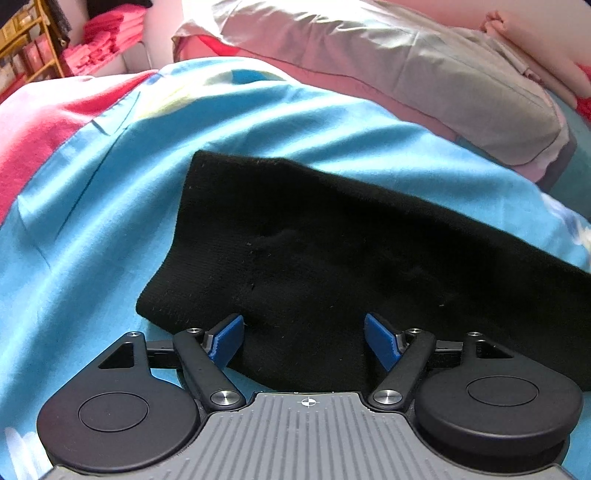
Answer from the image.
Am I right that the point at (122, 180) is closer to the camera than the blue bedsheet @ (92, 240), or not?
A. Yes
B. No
B.

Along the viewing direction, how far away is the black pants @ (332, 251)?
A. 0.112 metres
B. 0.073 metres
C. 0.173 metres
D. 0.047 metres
C.

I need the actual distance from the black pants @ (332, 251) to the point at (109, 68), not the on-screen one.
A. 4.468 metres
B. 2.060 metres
B.

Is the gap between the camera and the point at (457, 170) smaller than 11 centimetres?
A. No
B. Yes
A.

